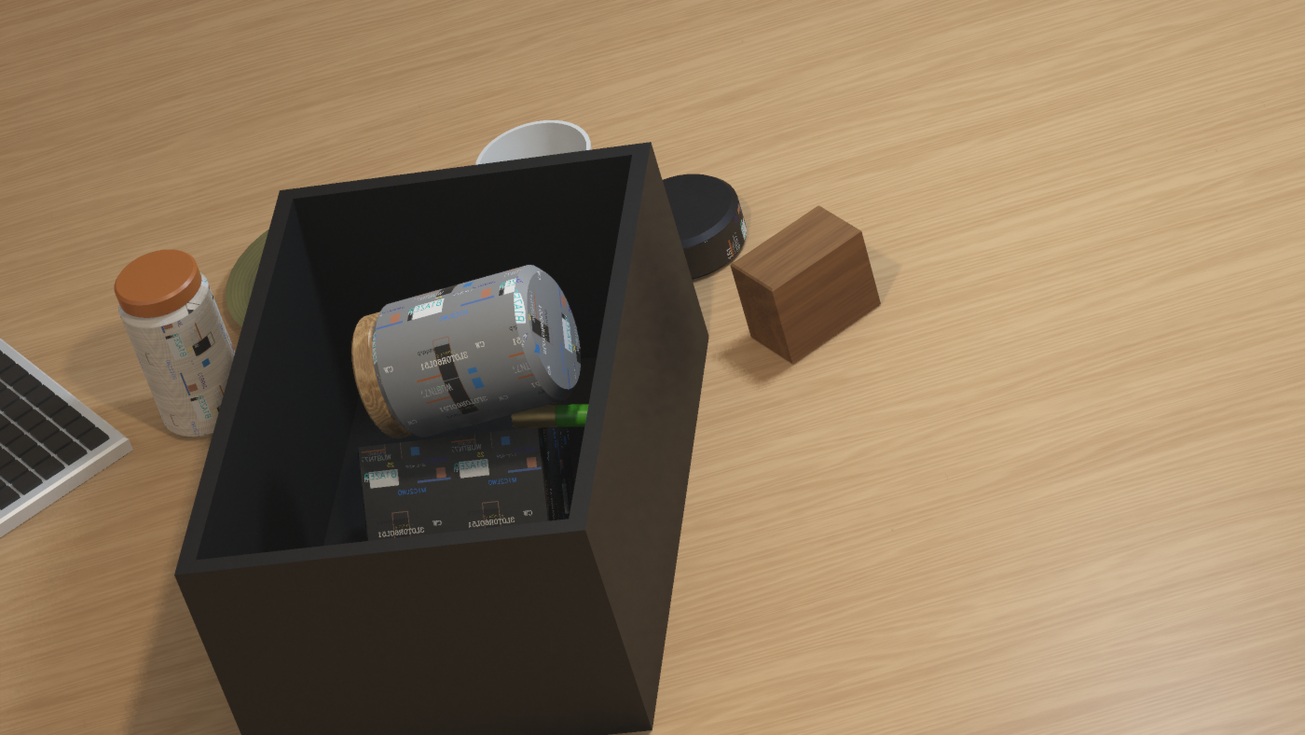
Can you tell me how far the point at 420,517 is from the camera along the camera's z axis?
108.03 inches

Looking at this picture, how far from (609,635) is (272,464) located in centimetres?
29.8

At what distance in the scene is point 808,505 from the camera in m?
2.761

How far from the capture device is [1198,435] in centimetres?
272.3

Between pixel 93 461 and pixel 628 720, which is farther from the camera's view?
pixel 93 461

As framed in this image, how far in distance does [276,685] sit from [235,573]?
9.6cm

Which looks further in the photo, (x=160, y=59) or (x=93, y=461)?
(x=160, y=59)

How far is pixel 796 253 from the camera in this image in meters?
2.858

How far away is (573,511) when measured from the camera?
100.19 inches

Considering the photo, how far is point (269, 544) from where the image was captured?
273.5cm

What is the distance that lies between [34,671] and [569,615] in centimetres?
43.6

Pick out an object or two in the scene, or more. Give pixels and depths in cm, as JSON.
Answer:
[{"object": "jar", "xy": [176, 338], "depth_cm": 290.8}, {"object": "block", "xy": [805, 284], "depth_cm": 285.0}]

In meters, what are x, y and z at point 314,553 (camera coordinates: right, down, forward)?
(-0.205, 0.113, 2.573)

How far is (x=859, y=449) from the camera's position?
279.2cm

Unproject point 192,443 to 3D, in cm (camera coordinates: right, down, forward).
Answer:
(-32.1, 5.3, 296.7)

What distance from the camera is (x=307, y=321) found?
2864 mm

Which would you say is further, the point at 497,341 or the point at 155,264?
the point at 155,264

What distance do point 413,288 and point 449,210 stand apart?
2.98 inches
